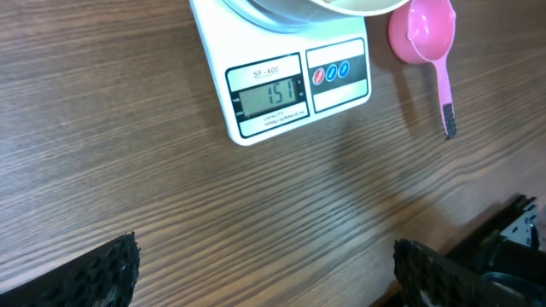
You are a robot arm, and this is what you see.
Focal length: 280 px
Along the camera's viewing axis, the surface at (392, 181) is 13 inches out.
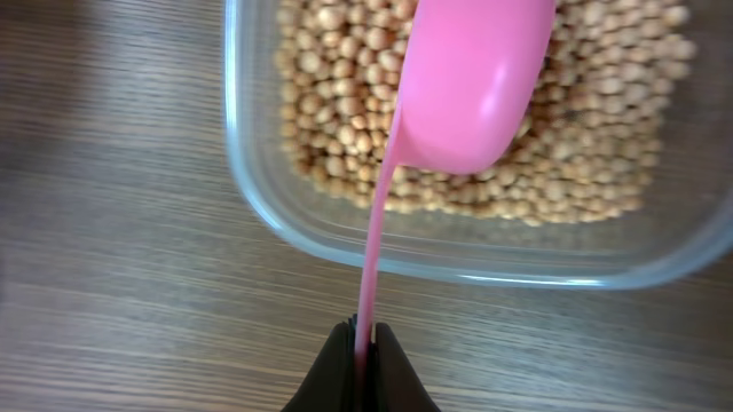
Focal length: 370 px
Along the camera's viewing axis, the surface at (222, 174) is 7 inches out.
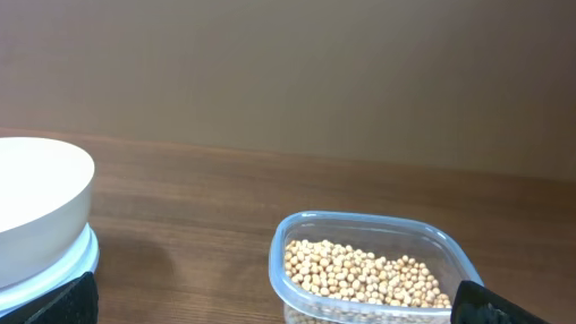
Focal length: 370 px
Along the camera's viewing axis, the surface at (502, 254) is 17 inches out.
